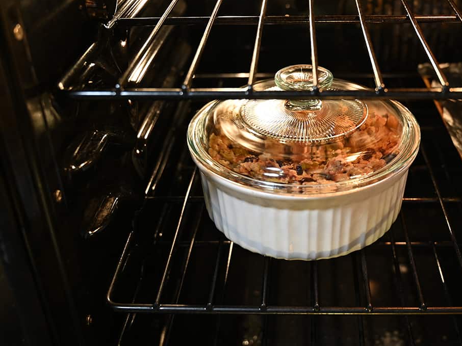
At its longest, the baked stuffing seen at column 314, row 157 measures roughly 175mm.
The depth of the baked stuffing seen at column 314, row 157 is 767mm.
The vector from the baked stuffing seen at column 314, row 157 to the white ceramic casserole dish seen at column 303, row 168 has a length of 19mm.
